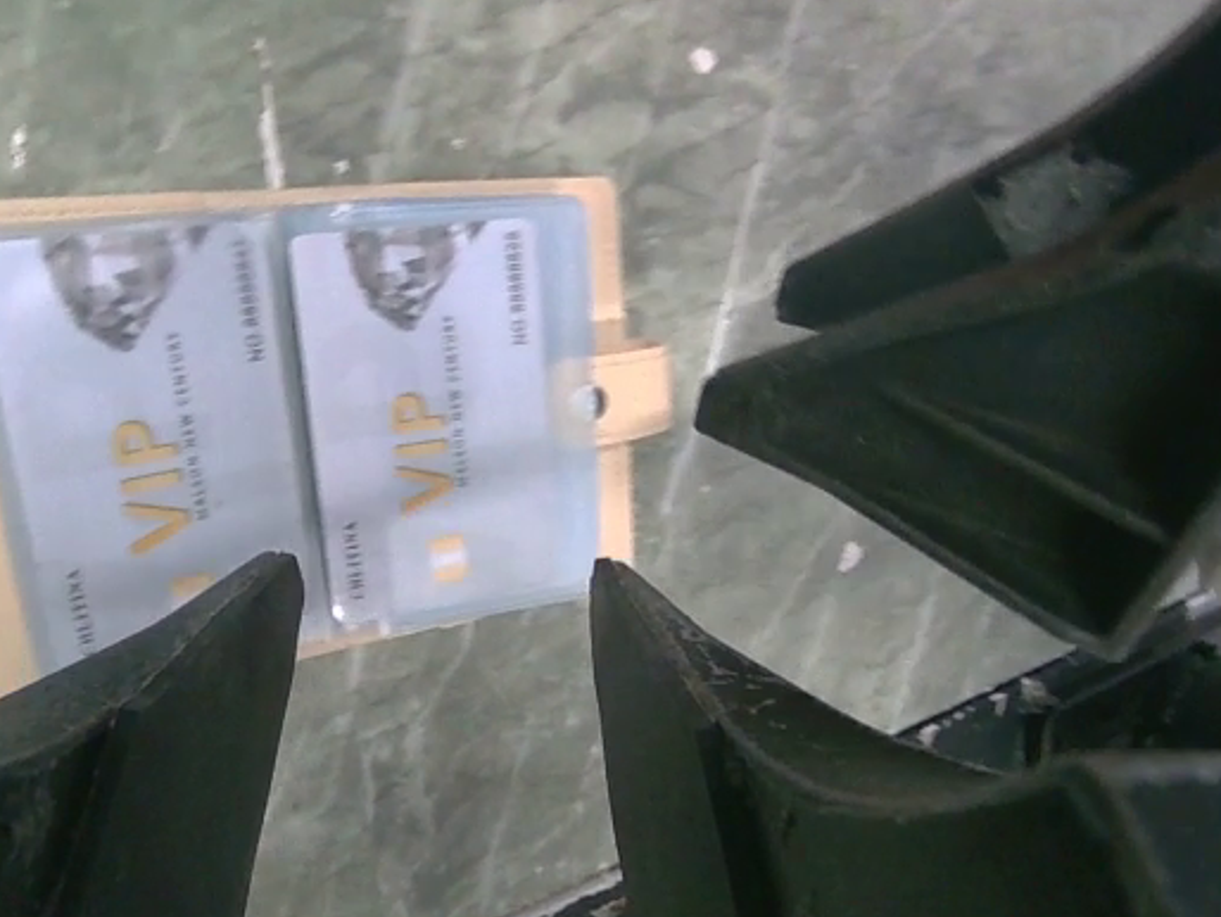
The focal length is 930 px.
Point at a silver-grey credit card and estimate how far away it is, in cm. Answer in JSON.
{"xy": [136, 390], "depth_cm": 18.9}
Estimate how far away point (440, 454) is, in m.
0.223
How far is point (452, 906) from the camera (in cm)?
25.1
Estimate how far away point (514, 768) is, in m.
0.252
